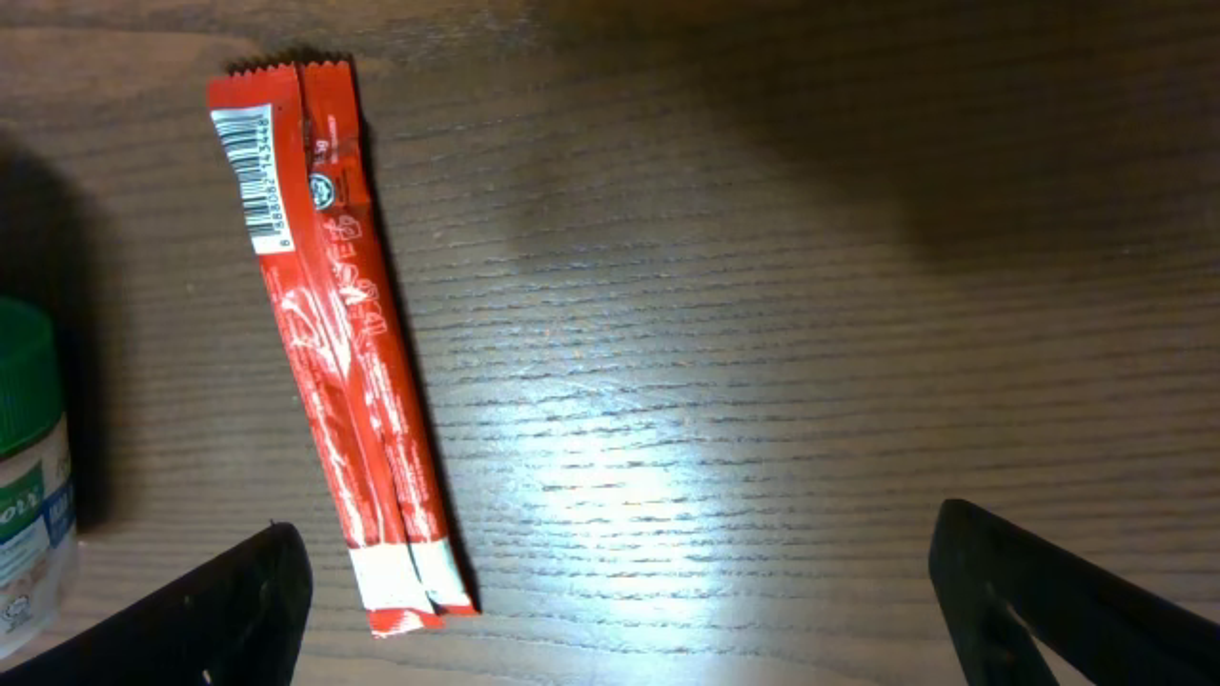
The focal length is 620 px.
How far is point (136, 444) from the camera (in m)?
0.180
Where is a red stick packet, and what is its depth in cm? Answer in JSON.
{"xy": [286, 115], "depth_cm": 13.5}
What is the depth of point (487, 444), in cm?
16.6
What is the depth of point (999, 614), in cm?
8.1
